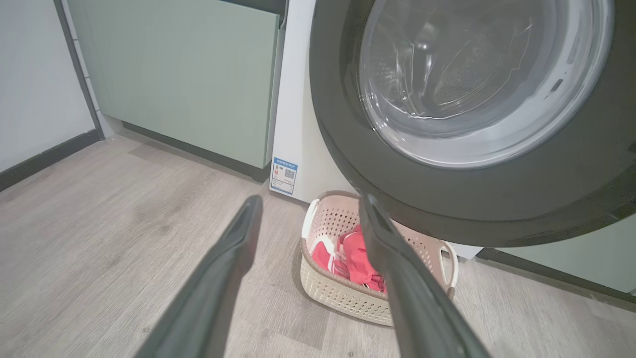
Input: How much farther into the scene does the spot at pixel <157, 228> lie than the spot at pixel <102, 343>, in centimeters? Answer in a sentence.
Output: The spot at pixel <157, 228> is farther by 19.9 centimeters.
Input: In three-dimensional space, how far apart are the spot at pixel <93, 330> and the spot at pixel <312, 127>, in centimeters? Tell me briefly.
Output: approx 58.0 centimeters
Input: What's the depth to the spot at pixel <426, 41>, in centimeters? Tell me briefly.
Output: 43.6 centimeters, roughly.
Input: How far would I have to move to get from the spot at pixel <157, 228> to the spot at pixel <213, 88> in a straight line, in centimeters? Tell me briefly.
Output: Approximately 37.7 centimeters.
